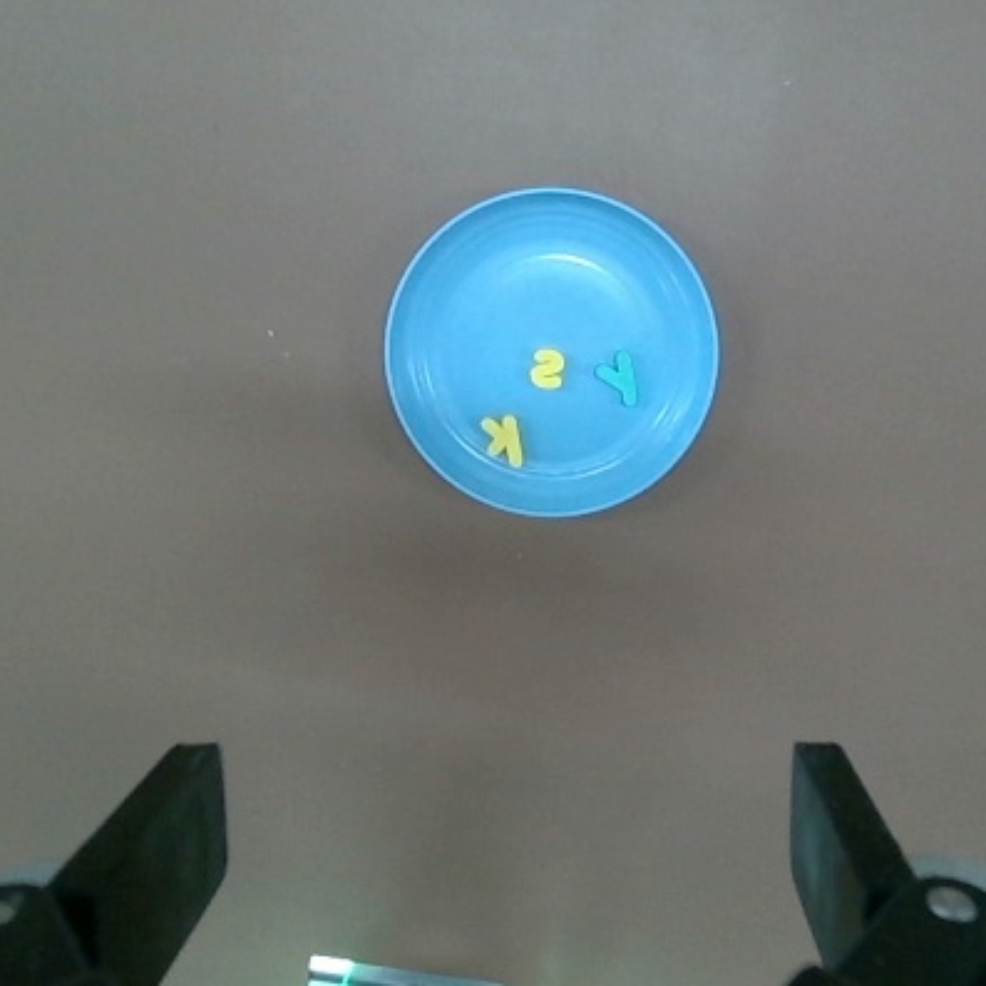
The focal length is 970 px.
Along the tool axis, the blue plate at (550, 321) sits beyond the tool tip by 43.1 cm.
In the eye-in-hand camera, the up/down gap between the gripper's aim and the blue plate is 7.3 cm up.
